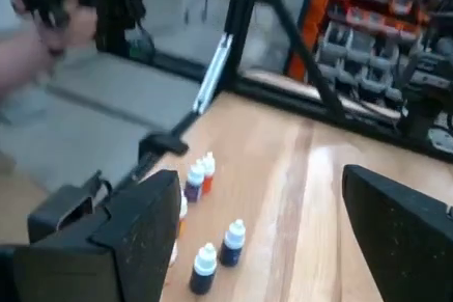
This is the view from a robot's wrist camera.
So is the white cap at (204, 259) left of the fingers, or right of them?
left
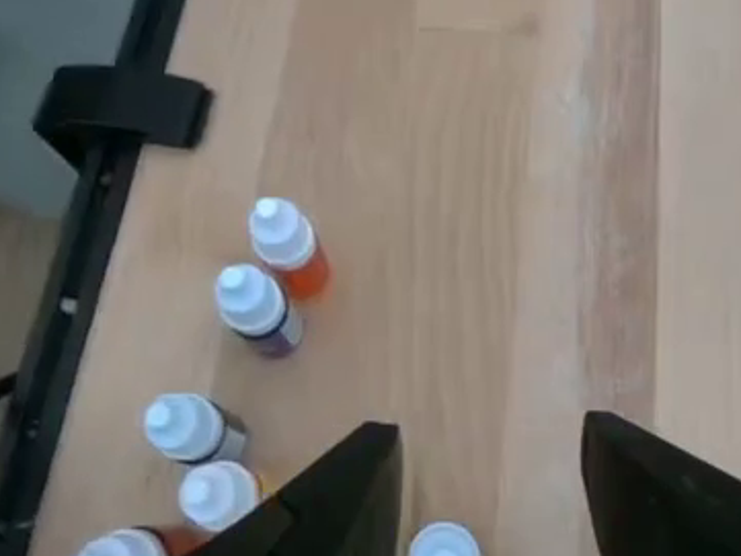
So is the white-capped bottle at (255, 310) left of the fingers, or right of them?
left
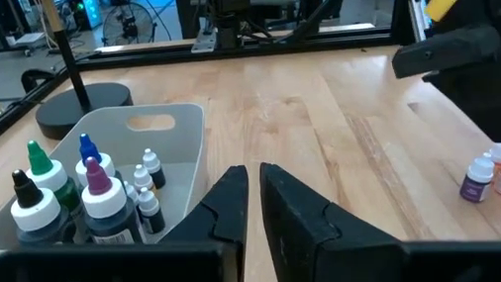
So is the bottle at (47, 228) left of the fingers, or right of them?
left
